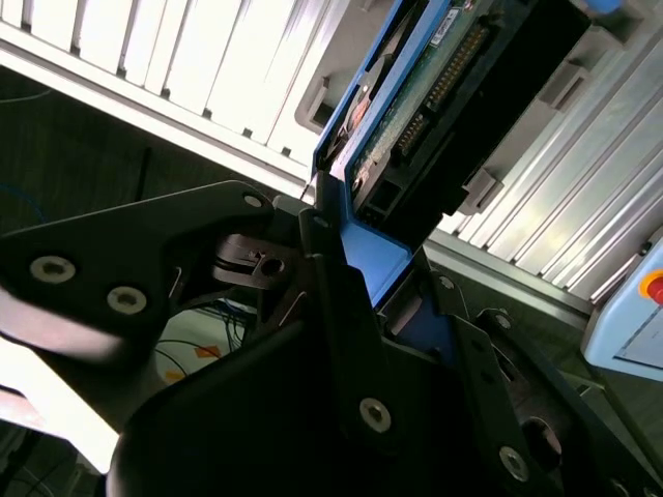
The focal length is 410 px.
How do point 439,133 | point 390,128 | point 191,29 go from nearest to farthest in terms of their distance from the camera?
1. point 439,133
2. point 390,128
3. point 191,29

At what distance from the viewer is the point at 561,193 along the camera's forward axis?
1.357 ft

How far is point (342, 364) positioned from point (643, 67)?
0.428 m

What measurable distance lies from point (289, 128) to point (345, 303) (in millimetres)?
324

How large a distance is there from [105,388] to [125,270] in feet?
0.065

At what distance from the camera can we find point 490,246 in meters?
0.448

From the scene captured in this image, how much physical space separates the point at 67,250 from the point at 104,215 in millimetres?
13

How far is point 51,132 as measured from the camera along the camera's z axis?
1.210 meters

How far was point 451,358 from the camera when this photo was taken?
92 mm

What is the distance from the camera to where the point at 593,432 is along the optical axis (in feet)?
0.297

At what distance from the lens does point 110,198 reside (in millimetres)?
1321

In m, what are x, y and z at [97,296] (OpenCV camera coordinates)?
(-0.037, 0.008, 0.065)

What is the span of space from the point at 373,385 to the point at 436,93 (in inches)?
3.10

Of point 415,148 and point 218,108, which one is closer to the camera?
point 415,148

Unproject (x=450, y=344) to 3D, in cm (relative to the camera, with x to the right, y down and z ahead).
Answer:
(2.8, 2.3, 9.6)

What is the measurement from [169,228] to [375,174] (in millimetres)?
64

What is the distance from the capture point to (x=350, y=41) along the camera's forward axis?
0.337 m

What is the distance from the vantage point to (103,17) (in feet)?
1.101

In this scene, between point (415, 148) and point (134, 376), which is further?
point (415, 148)

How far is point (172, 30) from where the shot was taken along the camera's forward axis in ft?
1.117

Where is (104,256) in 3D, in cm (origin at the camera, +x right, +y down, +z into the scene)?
(-4.0, 0.2, 7.3)

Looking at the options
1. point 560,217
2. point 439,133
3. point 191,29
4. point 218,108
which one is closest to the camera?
point 439,133

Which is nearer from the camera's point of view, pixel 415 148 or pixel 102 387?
pixel 102 387
